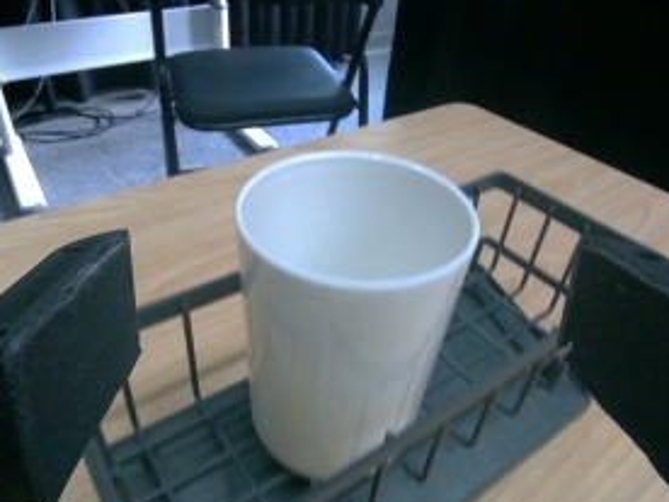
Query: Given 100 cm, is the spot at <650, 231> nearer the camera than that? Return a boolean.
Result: True
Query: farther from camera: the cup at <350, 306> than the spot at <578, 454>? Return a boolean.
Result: False
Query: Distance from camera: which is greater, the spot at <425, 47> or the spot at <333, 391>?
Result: The spot at <425, 47>
